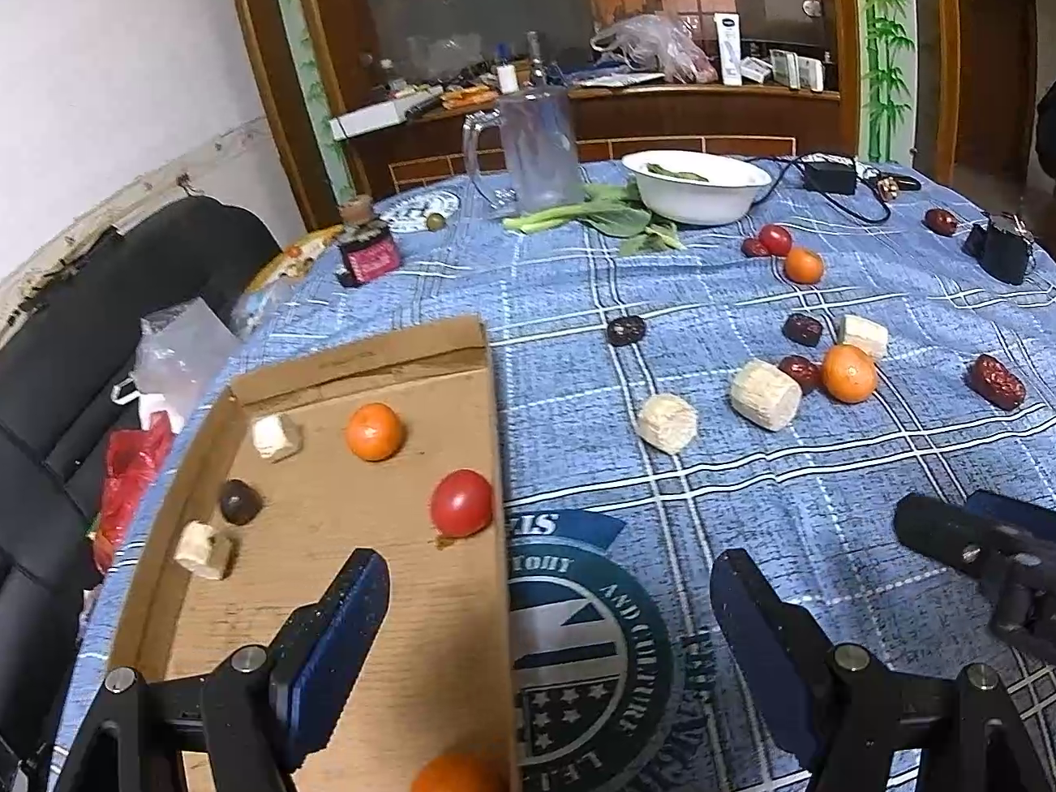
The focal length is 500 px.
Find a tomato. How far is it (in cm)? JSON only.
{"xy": [462, 503], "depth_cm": 21.9}
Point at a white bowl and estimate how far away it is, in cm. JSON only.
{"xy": [696, 187], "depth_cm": 40.3}
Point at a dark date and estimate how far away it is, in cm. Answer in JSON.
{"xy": [239, 501], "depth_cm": 24.7}
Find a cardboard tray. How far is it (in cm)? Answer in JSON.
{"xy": [408, 653], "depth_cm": 18.9}
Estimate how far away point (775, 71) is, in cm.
80.5
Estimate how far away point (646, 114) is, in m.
0.863
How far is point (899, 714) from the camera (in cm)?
5.3
